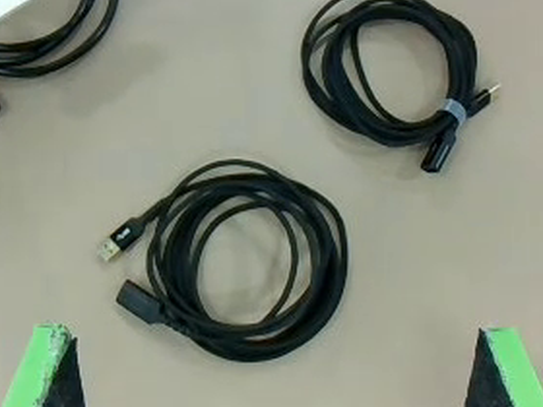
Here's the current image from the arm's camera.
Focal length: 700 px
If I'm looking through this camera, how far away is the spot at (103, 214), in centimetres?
About 47.8 centimetres.
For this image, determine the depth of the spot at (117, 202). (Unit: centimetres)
About 48.0 centimetres.
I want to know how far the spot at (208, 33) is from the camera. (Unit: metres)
About 0.514 metres.
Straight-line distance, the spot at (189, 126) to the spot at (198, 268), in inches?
About 4.0 inches.
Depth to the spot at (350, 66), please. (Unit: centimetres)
About 51.5 centimetres.
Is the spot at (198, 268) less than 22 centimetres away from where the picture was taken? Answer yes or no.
No.
